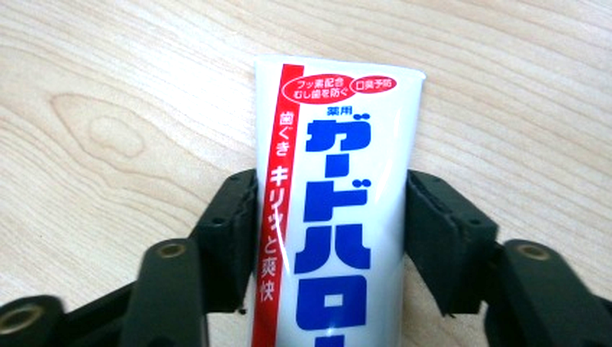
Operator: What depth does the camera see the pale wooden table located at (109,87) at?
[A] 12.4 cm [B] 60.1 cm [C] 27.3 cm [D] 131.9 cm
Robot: A
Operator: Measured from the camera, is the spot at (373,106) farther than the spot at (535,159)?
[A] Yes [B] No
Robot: B
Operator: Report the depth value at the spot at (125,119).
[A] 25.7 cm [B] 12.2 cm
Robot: B
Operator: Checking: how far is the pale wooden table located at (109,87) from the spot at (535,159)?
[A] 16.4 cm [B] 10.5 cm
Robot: A
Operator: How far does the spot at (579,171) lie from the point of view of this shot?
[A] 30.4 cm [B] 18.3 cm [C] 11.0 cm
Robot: C
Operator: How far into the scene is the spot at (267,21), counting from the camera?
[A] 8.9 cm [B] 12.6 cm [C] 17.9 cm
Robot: B
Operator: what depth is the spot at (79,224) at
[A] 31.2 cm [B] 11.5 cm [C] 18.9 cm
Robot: B
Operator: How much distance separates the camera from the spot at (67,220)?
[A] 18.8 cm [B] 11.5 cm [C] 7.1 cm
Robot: B
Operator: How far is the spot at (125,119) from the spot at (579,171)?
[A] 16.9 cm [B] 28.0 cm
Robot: A
